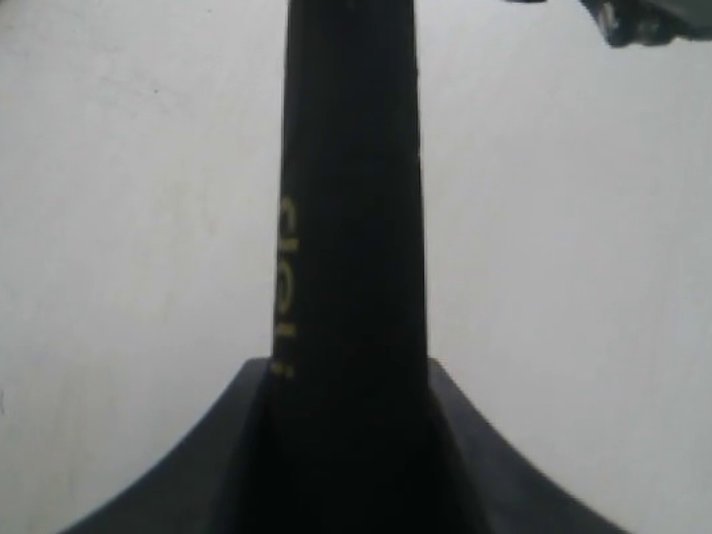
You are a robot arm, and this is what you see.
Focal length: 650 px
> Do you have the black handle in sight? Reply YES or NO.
YES
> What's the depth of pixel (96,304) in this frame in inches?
8.3 inches
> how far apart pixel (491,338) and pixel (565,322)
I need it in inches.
1.4 inches
